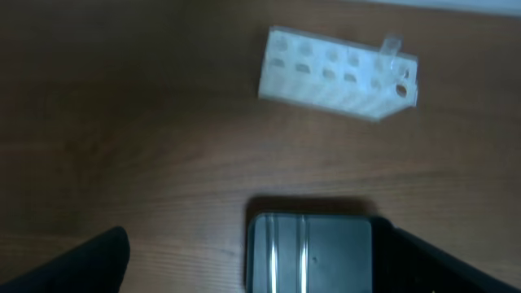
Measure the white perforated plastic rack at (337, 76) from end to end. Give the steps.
Real span ≈ 17.9 cm
Edges: (263, 68), (416, 81)
Apparent span = √((416 − 263)² + (81 − 68)²) = 154 px
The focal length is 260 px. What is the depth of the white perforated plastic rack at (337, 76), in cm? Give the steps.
Distance = focal length × real span ÷ apparent span = 260 × 17.9 ÷ 154 = 30.2 cm
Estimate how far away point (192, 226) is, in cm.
35.5
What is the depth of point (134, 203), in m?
0.35
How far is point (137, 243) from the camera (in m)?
0.35
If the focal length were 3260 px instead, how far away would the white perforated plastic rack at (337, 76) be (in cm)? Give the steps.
Distance = focal length × real span ÷ apparent span = 3260 × 17.9 ÷ 154 = 378.9 cm
